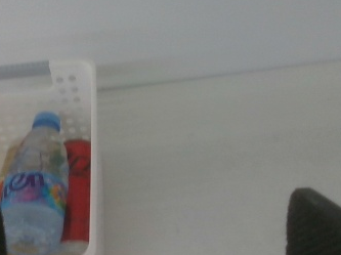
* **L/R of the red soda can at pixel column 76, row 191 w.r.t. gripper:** Left
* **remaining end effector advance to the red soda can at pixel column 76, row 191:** 0.33 m
